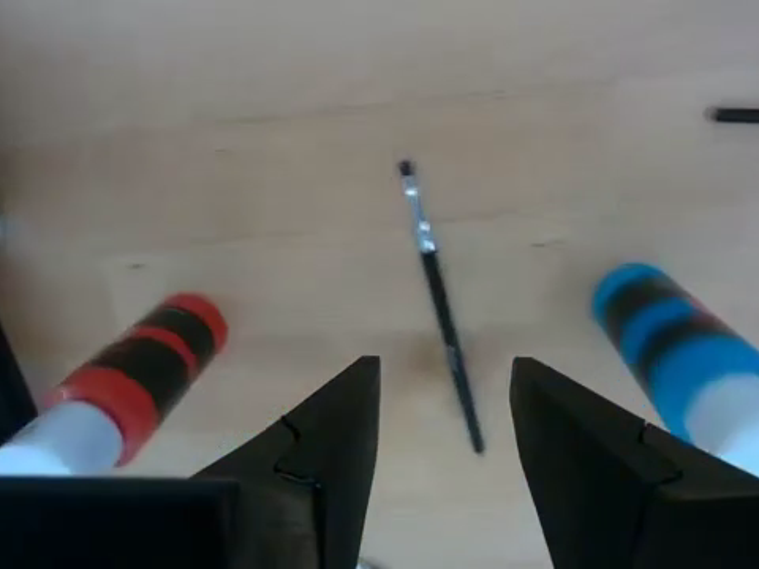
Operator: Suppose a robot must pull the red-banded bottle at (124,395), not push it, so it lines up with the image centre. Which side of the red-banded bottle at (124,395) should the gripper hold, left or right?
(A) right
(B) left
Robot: (A)
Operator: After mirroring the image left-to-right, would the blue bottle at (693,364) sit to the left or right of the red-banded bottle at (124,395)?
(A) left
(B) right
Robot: (A)
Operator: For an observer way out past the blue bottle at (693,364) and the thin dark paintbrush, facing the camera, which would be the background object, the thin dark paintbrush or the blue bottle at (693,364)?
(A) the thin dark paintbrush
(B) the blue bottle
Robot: (B)
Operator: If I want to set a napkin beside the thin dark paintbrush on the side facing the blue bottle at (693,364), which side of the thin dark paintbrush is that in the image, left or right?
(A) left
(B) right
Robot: (B)
